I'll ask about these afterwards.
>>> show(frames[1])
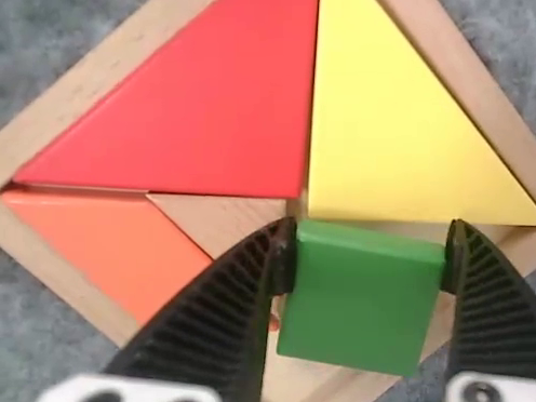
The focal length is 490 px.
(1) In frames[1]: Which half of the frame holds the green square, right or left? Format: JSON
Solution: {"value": "right"}
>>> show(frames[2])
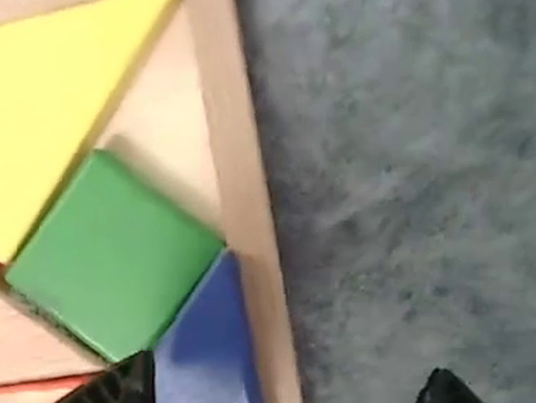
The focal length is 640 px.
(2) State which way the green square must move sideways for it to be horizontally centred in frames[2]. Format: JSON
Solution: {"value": "right"}
